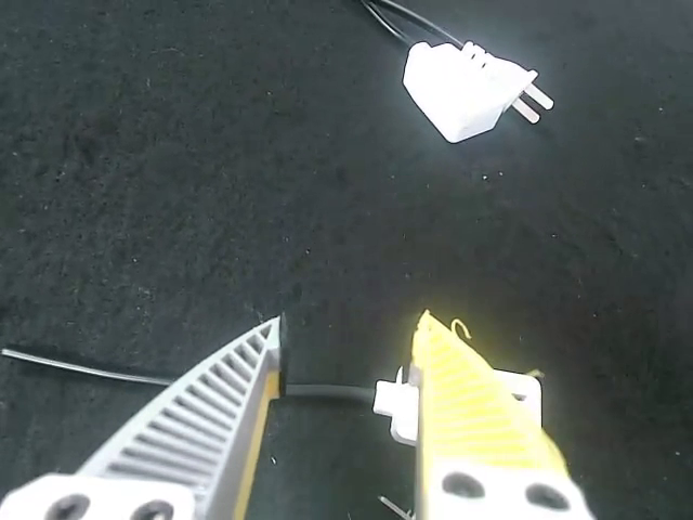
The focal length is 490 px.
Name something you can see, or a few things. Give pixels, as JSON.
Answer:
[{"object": "cable", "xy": [326, 391]}]

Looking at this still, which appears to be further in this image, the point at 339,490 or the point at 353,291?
the point at 353,291

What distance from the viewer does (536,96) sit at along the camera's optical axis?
242mm

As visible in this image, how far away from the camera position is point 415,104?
0.834 feet

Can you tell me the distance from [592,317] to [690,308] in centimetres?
4.7

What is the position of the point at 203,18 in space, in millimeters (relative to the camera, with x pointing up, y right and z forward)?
(127, -71, 269)

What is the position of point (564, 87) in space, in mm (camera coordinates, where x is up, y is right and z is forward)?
(91, 127, 272)

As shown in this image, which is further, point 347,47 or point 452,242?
point 347,47

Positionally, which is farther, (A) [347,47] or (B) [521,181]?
(A) [347,47]

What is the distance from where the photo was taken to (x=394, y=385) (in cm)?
17.7

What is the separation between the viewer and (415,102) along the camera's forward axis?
0.255 meters

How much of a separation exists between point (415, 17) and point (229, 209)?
0.161 m

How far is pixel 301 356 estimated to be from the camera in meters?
0.187

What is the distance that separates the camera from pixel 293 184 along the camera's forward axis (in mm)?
223

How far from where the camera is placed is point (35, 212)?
0.203 metres

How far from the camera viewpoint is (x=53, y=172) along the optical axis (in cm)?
21.3

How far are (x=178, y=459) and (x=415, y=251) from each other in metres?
0.151

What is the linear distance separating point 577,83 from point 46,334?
0.937 ft
